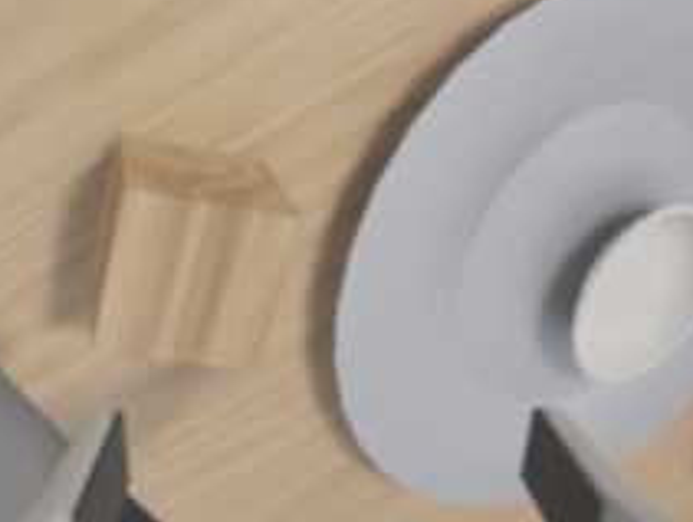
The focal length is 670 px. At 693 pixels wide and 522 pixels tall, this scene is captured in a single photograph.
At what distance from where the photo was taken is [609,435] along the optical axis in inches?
11.66

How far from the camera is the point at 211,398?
221 mm

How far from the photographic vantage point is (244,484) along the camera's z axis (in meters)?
0.246

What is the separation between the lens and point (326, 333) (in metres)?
0.225

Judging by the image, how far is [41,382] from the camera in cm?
19.6

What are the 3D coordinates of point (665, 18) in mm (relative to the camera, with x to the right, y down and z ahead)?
(109, -79, 199)

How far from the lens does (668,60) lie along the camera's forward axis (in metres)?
0.211

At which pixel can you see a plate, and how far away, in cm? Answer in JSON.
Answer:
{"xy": [540, 208], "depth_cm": 22.7}

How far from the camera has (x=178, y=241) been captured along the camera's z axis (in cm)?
14.5

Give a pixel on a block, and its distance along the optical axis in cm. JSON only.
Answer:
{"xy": [192, 254], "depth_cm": 14.8}

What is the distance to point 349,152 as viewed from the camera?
7.74 inches

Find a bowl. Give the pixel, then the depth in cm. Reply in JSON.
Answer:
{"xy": [645, 293], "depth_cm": 26.4}

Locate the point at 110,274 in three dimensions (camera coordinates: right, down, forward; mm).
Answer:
(-52, 3, 143)
